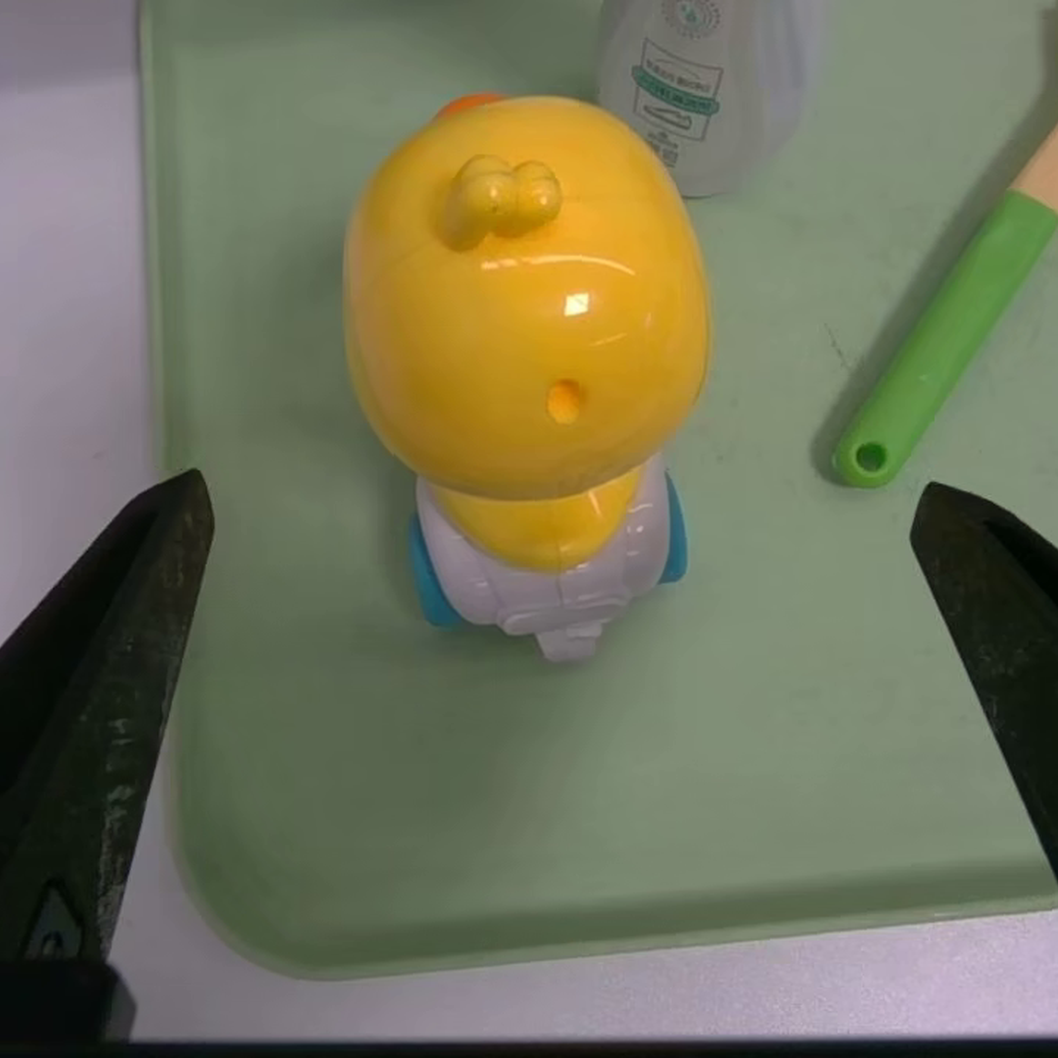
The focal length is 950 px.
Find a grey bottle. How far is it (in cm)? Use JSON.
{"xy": [709, 88], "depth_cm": 18.7}
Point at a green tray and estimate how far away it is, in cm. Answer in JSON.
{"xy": [723, 766], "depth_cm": 20.4}
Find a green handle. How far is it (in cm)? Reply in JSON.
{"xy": [944, 338], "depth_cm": 20.8}
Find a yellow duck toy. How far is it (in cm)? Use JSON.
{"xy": [525, 310], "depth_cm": 10.5}
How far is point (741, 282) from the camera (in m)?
0.226
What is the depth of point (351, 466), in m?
0.222
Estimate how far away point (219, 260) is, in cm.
23.4
